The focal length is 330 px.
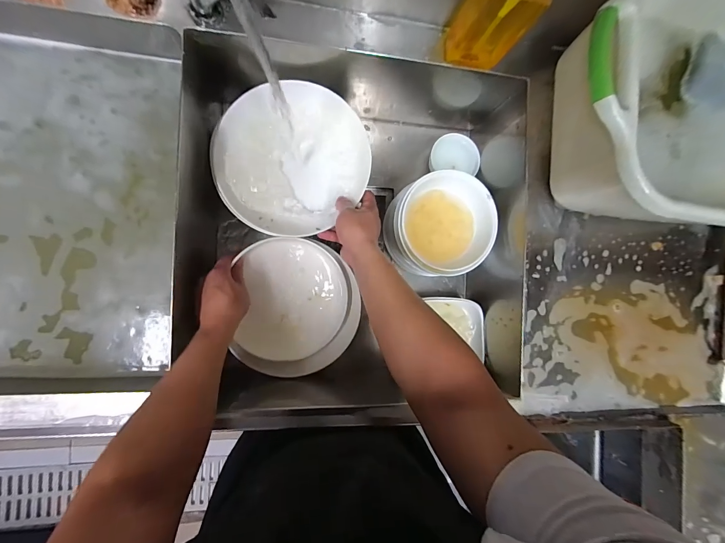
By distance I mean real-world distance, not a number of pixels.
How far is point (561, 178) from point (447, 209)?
7.53 inches

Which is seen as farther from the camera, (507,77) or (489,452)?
(507,77)

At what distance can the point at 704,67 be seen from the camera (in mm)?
486

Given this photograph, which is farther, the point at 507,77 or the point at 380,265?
the point at 507,77

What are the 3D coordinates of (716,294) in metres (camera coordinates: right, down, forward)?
(0.663, 0.043, 0.620)

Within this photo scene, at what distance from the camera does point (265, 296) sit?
0.61 metres

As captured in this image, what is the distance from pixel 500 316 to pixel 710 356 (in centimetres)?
40.4

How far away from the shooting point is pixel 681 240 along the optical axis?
0.62 metres

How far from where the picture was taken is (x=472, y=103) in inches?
25.93

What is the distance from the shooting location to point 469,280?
728 mm

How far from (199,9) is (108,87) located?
204mm

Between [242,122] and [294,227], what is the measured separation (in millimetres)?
197

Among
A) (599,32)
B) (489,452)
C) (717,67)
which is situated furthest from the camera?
(717,67)

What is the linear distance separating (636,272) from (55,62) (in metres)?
1.02

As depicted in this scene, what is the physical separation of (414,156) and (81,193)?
0.61m

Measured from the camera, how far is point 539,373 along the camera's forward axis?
554 millimetres

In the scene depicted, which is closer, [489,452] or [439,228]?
[489,452]

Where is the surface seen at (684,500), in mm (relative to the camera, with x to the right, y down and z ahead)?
(561, 400, 577)

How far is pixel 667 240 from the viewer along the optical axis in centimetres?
60.6

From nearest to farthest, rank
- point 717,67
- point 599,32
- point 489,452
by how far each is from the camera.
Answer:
1. point 489,452
2. point 599,32
3. point 717,67

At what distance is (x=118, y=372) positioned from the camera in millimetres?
503

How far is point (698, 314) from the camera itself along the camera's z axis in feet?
2.07

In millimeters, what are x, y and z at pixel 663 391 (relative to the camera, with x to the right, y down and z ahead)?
(551, 220, 606)
